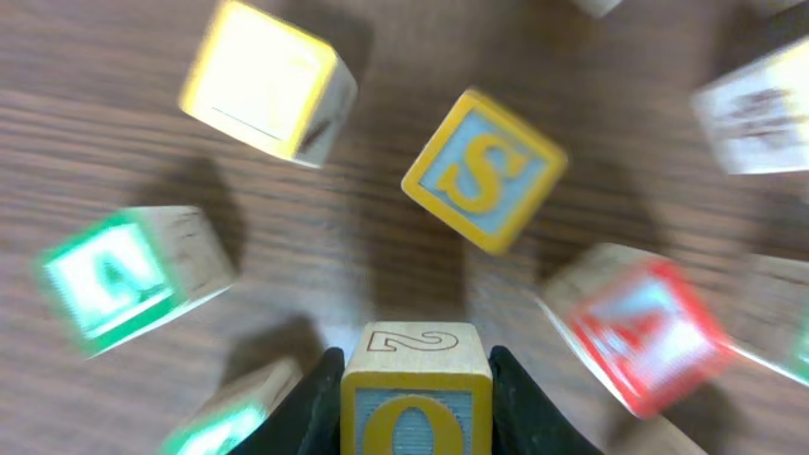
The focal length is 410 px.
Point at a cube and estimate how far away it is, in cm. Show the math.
Pixel: (487, 169)
Endpoints: (449, 224), (521, 120)
Size in pixels = √((521 − 449)² + (224 − 120)²) = 126 px
Physical size ≈ 3.1 cm
Distance from the camera = focal length × physical size ÷ size in pixels = 410 × 3.1 ÷ 126 = 10.1 cm
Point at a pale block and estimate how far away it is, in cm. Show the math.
Pixel: (417, 378)
Endpoints: (341, 388), (492, 388)
Size in pixels = 492 − 341 = 151 px
Physical size ≈ 3.0 cm
Distance from the camera = focal length × physical size ÷ size in pixels = 410 × 3.0 ÷ 151 = 8.1 cm
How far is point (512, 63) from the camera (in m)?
0.13
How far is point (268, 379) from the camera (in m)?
0.12
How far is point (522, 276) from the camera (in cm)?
13.2
